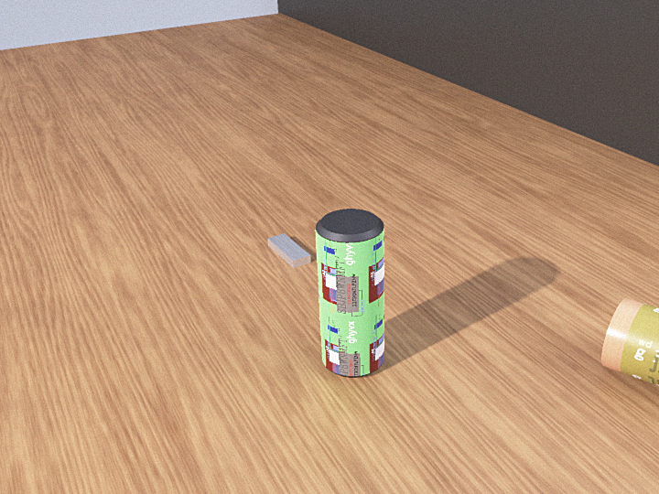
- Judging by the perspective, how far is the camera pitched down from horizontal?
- 28 deg
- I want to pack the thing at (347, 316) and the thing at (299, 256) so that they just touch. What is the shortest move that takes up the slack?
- 146 mm
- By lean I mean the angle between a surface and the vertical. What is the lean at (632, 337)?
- 36 deg
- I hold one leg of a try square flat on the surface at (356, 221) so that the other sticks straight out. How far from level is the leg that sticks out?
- 90 deg
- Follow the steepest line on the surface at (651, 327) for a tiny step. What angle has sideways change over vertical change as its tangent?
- 58 deg
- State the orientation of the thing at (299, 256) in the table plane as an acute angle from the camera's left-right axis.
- 60 deg
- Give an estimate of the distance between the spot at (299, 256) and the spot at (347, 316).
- 211 mm
